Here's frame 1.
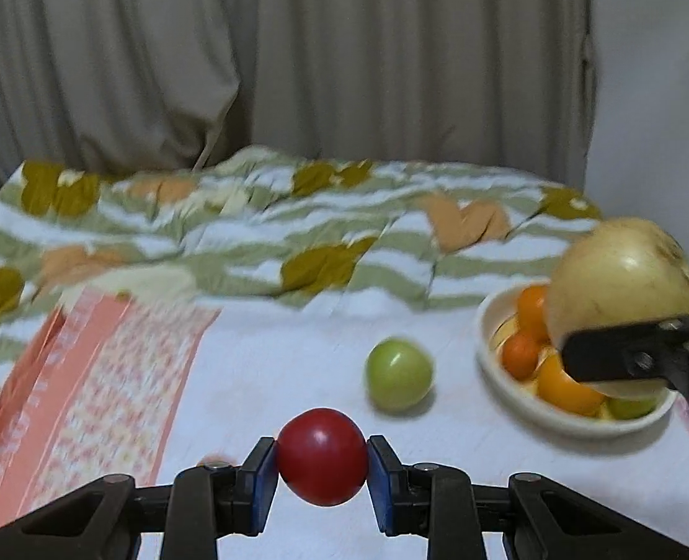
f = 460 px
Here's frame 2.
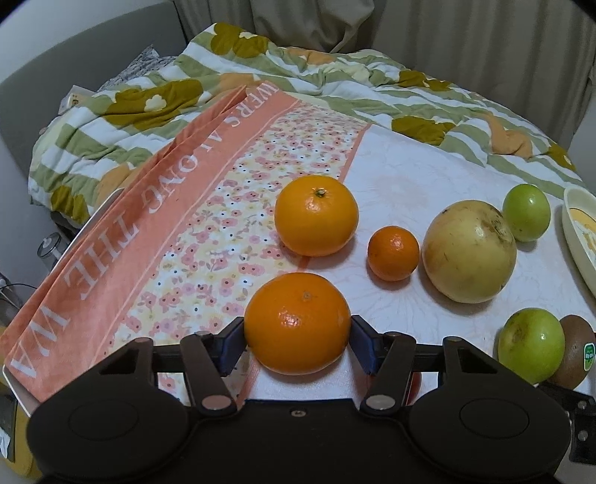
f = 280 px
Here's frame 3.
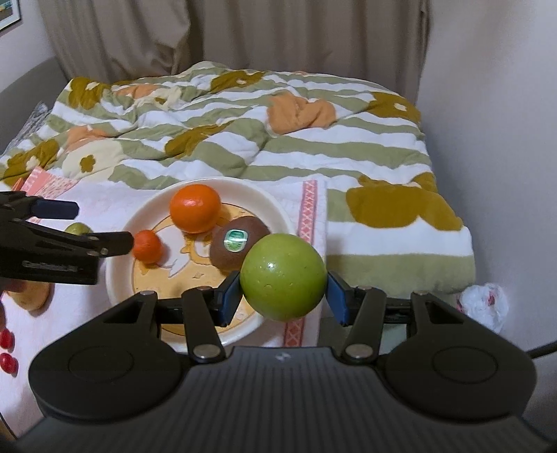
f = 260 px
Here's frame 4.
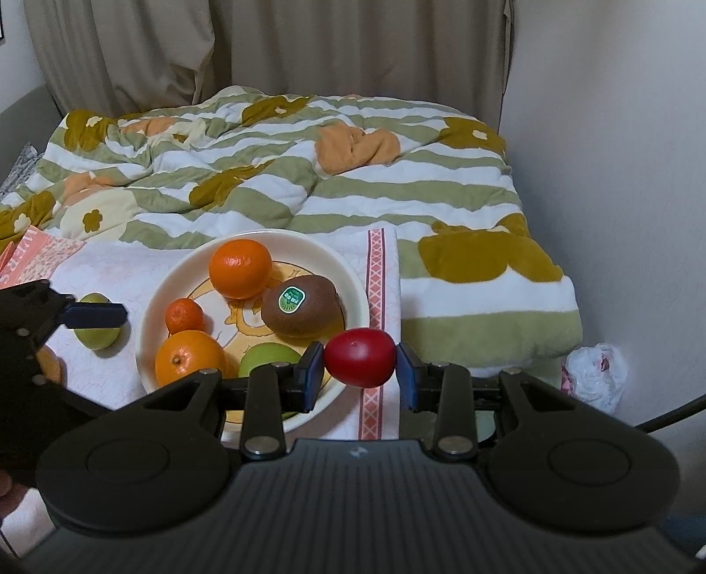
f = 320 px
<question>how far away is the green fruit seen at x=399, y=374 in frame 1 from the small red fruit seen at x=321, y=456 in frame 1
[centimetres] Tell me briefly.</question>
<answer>21.4 cm</answer>
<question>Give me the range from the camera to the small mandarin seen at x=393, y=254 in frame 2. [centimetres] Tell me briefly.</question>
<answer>Estimated at 17.0 cm.</answer>
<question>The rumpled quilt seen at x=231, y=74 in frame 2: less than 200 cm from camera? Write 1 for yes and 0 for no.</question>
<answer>1</answer>
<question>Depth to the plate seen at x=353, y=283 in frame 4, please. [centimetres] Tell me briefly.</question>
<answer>The depth is 26.9 cm.</answer>
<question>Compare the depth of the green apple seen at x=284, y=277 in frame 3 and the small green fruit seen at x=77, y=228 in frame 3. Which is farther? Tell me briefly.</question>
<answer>The small green fruit is the more distant one.</answer>
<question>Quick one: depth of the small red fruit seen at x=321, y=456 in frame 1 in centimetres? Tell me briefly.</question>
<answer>That's 13.0 cm.</answer>
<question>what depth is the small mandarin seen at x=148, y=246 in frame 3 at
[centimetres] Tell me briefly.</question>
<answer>24.2 cm from the camera.</answer>
